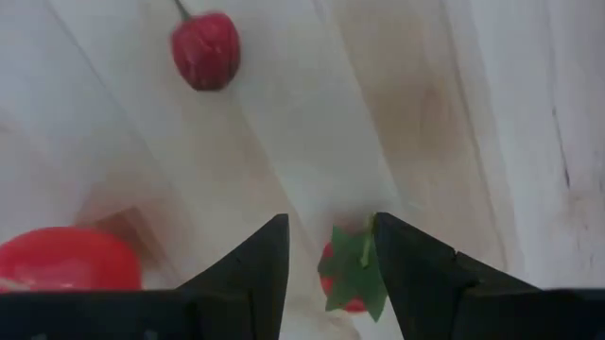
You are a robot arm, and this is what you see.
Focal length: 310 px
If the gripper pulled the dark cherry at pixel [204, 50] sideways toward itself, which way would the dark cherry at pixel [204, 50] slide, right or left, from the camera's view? right
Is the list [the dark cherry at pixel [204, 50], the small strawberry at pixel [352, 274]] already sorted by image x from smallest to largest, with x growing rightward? yes
